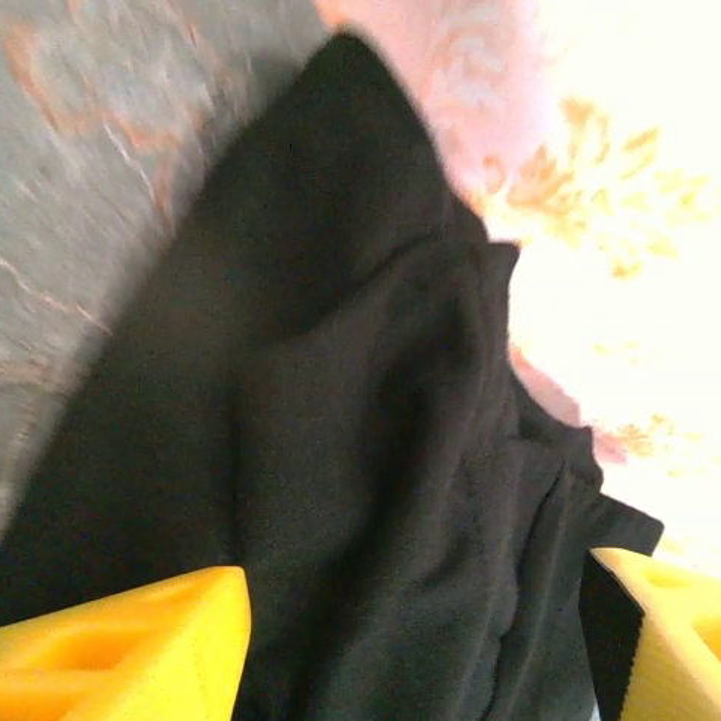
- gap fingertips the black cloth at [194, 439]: 4.2 cm
